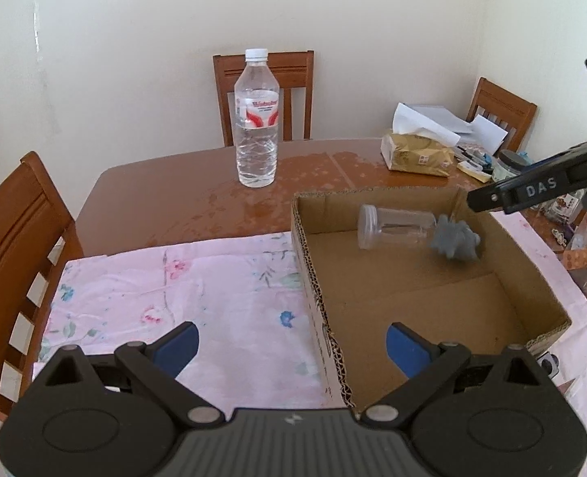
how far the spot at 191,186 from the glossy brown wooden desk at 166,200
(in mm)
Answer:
52 millimetres
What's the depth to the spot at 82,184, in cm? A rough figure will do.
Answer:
113 centimetres
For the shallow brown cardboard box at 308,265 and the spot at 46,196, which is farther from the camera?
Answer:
the spot at 46,196
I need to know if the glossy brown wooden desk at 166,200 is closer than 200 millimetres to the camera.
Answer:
nope
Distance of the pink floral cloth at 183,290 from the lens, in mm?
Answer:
317 millimetres
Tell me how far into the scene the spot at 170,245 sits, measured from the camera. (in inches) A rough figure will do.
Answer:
15 inches
